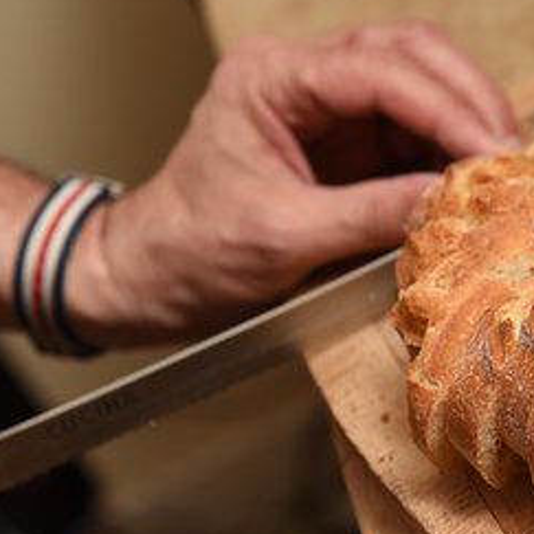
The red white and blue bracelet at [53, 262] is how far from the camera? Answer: 37.4 inches.
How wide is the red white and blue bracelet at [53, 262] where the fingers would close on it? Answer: 0.9 inches.
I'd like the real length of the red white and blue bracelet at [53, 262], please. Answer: 3.0 inches.
